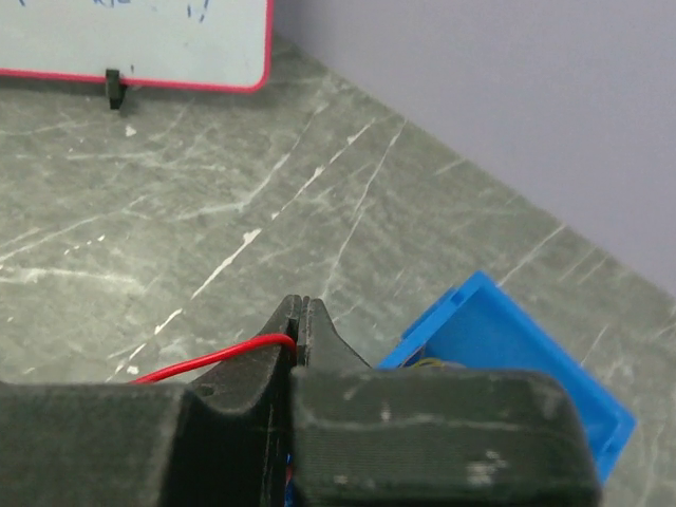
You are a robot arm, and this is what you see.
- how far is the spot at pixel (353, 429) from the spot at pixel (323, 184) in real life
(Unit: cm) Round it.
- about 49 centimetres
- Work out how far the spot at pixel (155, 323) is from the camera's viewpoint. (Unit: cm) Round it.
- about 38 centimetres
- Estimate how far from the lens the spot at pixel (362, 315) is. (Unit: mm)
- about 442 millimetres
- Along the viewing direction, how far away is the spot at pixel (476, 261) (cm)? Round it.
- about 52 centimetres
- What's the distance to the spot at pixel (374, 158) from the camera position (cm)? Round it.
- about 56 centimetres
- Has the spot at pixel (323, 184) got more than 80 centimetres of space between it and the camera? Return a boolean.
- false
